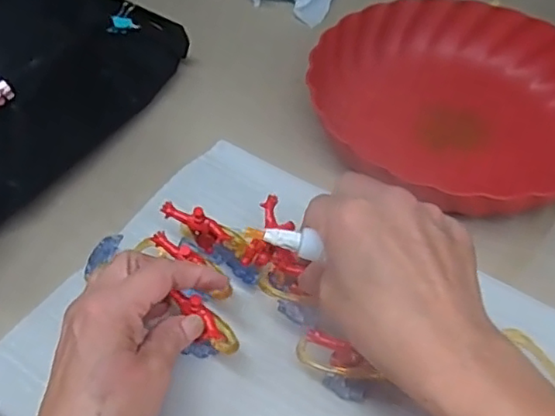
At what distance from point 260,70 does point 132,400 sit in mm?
370

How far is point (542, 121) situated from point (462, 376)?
35.5 cm

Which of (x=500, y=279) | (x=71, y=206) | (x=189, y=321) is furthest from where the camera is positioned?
(x=71, y=206)

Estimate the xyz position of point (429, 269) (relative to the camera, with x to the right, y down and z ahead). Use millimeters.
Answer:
(68, 28, 270)

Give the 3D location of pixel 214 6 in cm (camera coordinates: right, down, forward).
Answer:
(-6.4, -20.3, 62.9)

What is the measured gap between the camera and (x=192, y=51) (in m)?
0.57

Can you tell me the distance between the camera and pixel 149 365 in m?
0.30

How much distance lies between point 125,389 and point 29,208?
0.695 feet

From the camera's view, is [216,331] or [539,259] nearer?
[216,331]

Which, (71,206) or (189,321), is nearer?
(189,321)

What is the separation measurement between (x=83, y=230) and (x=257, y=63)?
23.5 centimetres

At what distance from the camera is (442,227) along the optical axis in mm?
293

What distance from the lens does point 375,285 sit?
269 millimetres

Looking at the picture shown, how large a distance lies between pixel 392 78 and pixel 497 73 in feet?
0.32

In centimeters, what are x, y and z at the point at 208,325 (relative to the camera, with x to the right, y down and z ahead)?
(-4.2, 7.1, 35.6)

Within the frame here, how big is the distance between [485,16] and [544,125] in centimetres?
12.1

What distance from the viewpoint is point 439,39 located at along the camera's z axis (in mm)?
575

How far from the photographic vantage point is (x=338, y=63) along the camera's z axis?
54.5cm

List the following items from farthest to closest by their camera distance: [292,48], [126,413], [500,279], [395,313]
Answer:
[292,48]
[500,279]
[126,413]
[395,313]

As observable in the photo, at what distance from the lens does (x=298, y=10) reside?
2.029ft

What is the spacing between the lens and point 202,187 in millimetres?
477

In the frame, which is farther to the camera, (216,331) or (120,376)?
(216,331)

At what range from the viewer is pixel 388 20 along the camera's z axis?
0.56m
